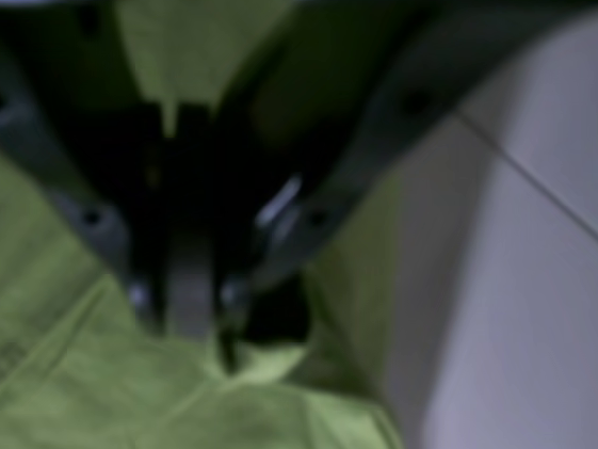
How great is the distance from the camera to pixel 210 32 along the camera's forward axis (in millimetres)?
186

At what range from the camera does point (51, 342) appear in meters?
0.197

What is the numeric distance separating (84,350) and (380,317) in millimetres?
112

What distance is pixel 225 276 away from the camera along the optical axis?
3.80 inches

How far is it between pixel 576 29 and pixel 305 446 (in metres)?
0.164

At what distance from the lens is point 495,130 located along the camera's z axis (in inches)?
7.67

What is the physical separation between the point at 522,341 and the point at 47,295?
171 millimetres

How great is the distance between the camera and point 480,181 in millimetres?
198

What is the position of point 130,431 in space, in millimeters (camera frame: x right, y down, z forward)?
(-65, 82, 205)

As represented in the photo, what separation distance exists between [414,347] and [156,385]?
0.319ft

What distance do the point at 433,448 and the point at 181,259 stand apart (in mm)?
159

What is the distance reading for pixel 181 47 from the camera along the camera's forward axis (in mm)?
186

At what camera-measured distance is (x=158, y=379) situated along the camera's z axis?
202 mm

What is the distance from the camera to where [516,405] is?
0.692ft

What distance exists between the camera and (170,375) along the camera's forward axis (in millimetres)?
202

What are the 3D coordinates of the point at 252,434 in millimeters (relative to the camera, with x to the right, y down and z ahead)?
(-17, 81, 207)

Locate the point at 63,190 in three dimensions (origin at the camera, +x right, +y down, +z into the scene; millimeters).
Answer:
(-33, -5, 74)

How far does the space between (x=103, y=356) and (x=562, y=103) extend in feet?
0.583
